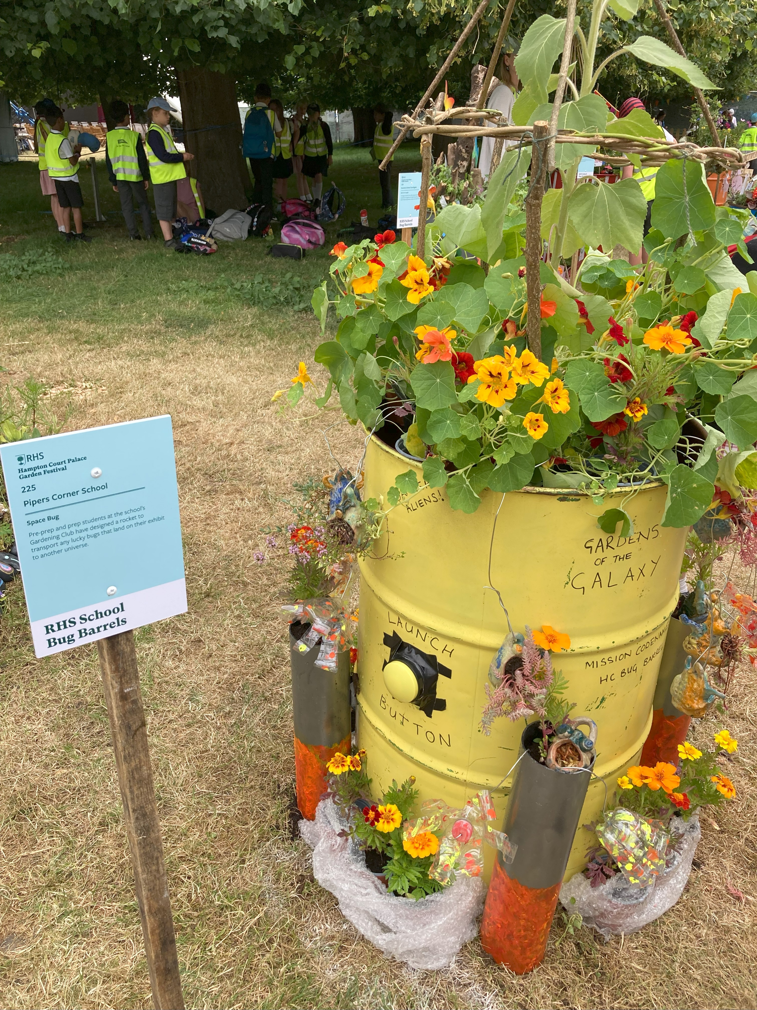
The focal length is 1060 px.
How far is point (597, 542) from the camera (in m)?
1.775
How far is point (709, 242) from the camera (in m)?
1.754
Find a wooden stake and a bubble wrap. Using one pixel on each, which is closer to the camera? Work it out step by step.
Wooden stake: pixel (534, 238), depth ≈ 153.2 cm
Bubble wrap: pixel (385, 909), depth ≈ 205.6 cm
Depths: 153.2 < 205.6
Closer to the camera: wooden stake
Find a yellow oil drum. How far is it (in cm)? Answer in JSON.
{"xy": [472, 627], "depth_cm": 186.1}
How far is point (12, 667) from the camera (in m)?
2.822
